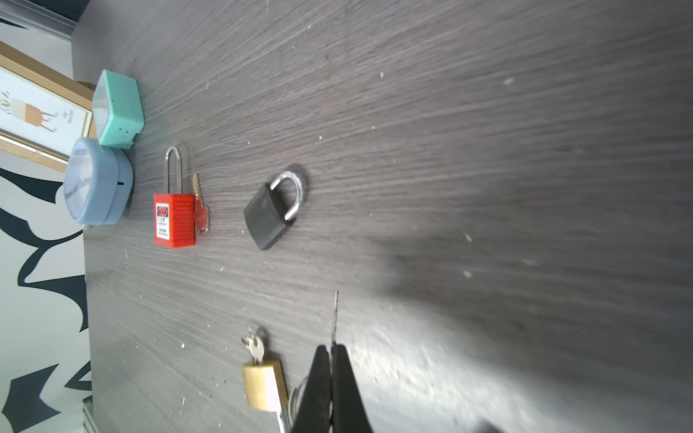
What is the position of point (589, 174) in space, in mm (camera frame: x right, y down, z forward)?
(86, -14, 81)

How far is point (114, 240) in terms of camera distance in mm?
368

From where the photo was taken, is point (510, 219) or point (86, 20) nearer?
point (510, 219)

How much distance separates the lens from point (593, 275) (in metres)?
0.081

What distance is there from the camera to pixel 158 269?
280 mm

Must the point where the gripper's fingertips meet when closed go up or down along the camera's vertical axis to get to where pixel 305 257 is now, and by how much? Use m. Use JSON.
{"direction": "up", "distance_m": 0.027}

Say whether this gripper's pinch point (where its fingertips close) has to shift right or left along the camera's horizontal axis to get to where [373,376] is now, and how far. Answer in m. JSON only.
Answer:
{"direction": "right", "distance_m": 0.023}

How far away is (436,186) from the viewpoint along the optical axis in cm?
10.8

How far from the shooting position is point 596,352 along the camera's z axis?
8.1cm

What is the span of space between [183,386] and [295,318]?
19.5 centimetres

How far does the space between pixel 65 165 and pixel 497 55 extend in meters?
0.543

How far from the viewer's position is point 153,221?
0.285 metres

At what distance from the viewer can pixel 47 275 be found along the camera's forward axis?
49.1cm

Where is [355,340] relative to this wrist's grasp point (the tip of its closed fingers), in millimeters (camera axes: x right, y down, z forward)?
(14, 13, 40)

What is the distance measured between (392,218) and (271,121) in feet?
0.345

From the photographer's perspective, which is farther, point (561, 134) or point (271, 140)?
point (271, 140)

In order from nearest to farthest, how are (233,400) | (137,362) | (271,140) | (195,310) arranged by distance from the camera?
(271,140), (233,400), (195,310), (137,362)

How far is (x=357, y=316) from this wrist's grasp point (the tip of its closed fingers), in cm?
4.2

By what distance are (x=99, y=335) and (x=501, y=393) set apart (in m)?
0.615

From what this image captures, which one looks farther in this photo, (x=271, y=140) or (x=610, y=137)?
(x=271, y=140)

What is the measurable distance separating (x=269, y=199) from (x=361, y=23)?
0.340ft

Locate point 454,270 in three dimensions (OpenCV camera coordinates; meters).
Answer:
(0.053, 0.021, 0.105)

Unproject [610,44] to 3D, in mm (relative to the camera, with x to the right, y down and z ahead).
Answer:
(89, -52, 77)

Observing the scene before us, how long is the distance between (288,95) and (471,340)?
0.160 meters

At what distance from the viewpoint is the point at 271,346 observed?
175mm

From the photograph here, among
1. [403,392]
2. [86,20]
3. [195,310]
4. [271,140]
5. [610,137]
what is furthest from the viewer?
[86,20]

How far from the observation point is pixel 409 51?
0.370 ft
